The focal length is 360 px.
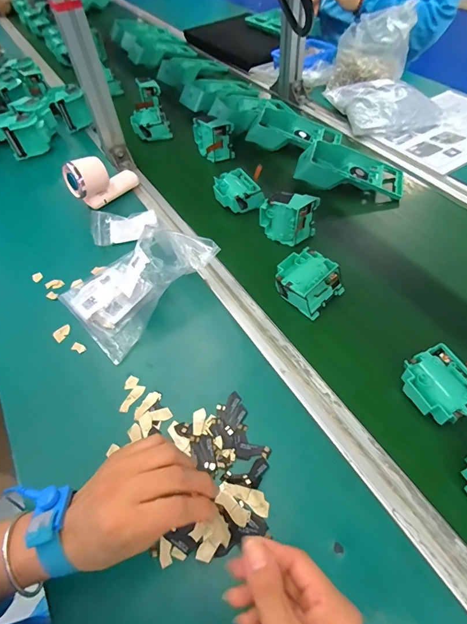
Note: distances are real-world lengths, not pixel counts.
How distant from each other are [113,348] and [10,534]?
22.6 centimetres

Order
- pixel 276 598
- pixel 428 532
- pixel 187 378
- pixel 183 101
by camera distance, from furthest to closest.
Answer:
pixel 183 101, pixel 187 378, pixel 428 532, pixel 276 598

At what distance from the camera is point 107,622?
326 millimetres

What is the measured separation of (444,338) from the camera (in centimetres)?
49.8

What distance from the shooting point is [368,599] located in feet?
1.017

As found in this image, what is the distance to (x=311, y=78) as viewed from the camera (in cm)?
85.0

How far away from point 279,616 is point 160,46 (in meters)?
1.278

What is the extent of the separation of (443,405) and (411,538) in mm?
128

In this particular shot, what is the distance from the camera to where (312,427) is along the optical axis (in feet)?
1.308

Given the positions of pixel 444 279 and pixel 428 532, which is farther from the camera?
pixel 444 279

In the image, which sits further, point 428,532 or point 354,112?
point 354,112

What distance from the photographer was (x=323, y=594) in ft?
0.763

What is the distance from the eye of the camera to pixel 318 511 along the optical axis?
351 millimetres

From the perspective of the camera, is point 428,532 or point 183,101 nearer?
point 428,532

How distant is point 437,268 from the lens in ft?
1.821

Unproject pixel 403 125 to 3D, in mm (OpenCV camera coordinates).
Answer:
(347, -380, 731)

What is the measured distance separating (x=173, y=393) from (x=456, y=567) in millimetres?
315

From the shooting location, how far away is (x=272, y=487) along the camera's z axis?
1.203 feet

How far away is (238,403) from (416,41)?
1.200 meters

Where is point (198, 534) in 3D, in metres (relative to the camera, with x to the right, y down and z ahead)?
(-0.033, 0.210, 0.346)

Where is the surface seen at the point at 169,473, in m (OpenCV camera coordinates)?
(-0.046, 0.116, 0.263)

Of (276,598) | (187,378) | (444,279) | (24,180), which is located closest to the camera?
(276,598)

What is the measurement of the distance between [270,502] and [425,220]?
507 mm
